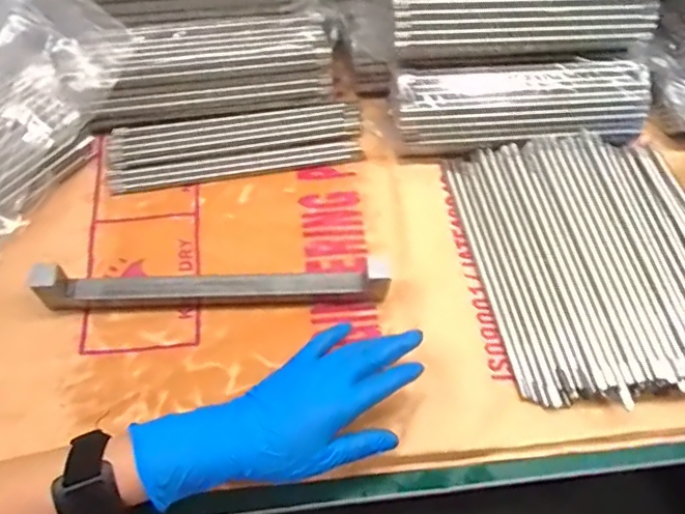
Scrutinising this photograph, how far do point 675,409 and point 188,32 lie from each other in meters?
0.523

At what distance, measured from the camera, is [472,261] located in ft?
1.775

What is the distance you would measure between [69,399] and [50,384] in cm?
1.8

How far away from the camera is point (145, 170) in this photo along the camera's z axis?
56.8cm

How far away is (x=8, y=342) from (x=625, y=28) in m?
0.583

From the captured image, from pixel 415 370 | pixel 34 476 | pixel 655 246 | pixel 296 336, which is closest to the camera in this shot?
pixel 34 476

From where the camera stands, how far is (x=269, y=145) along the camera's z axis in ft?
1.934

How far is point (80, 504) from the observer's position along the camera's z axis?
36.2 cm

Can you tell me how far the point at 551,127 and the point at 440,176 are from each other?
113mm

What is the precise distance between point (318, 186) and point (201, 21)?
0.188 m

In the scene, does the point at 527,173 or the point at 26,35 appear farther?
the point at 527,173

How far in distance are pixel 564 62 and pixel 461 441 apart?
355 millimetres

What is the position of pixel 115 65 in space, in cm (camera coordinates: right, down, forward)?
(-19.1, -16.1, 51.6)

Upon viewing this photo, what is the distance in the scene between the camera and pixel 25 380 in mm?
455

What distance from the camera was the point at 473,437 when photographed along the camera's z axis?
18.31 inches

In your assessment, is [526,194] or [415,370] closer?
[415,370]

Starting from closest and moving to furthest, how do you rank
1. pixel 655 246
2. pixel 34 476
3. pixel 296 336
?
pixel 34 476 < pixel 296 336 < pixel 655 246

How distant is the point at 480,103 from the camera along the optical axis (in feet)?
1.856

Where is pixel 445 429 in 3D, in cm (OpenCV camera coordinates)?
(7.8, 13.1, 46.5)

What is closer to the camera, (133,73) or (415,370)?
(415,370)

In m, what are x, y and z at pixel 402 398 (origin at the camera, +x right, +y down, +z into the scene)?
(0.046, 0.109, 0.470)

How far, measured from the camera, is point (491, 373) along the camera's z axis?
0.490 meters

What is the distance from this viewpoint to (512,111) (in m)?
0.574
